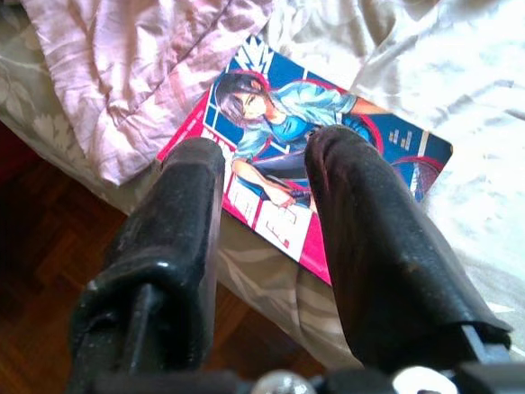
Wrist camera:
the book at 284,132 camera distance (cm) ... 32.0
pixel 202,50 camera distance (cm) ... 33.6
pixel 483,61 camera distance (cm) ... 33.1
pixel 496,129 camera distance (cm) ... 31.4
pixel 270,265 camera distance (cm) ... 31.4
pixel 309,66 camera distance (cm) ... 34.2
